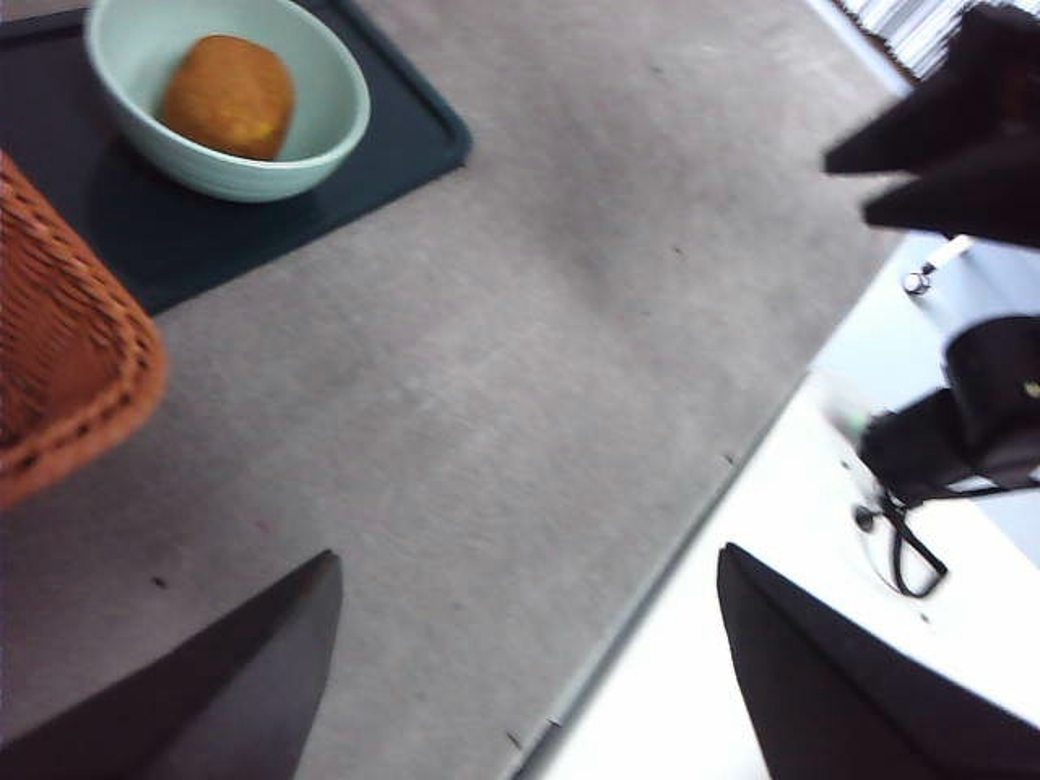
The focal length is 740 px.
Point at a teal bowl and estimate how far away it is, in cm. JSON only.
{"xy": [333, 147], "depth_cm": 37.1}
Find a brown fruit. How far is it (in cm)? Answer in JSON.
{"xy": [228, 98], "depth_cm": 34.7}
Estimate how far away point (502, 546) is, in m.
0.359
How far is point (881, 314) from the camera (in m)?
0.625
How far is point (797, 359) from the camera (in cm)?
54.0
